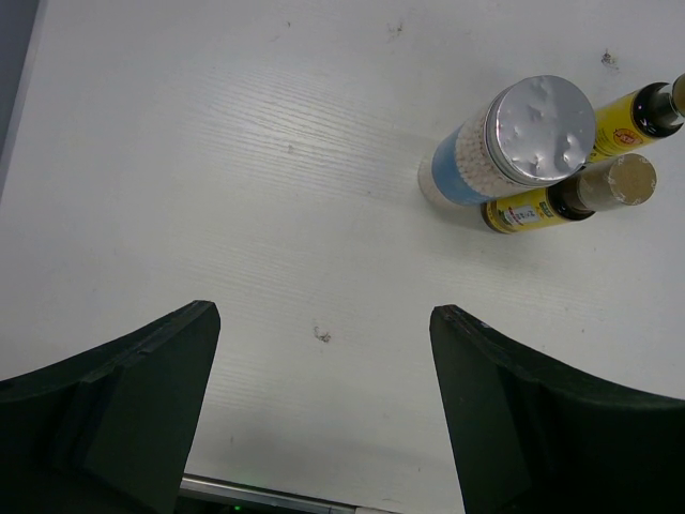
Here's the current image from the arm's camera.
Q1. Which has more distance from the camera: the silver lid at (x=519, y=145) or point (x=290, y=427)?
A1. point (x=290, y=427)

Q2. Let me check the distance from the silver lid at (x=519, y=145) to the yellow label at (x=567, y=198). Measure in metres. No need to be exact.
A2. 0.06 m

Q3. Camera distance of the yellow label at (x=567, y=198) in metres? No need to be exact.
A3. 0.25 m

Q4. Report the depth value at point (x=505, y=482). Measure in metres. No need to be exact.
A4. 0.09 m

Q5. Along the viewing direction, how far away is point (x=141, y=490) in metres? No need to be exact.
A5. 0.09 m

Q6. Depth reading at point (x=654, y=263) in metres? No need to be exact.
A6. 0.38 m

